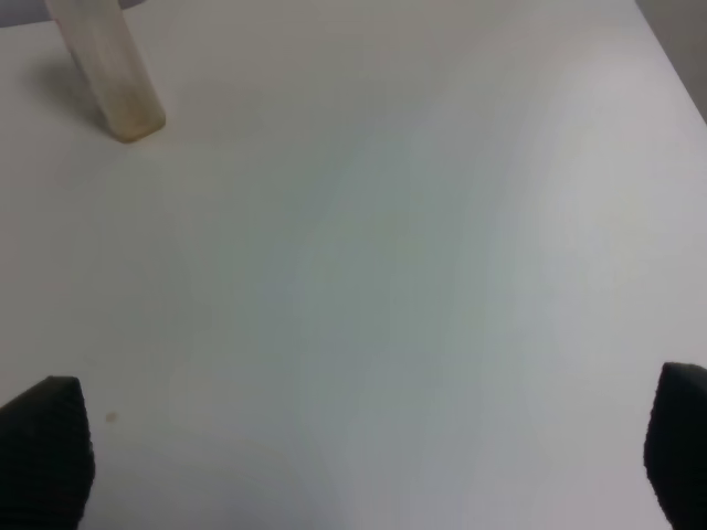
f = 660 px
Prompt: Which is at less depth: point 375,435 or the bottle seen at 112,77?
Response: point 375,435

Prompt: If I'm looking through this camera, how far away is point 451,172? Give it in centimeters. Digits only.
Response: 46.6

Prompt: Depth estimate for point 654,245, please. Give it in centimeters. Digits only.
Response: 41.5

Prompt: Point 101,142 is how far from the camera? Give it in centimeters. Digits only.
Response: 51.2

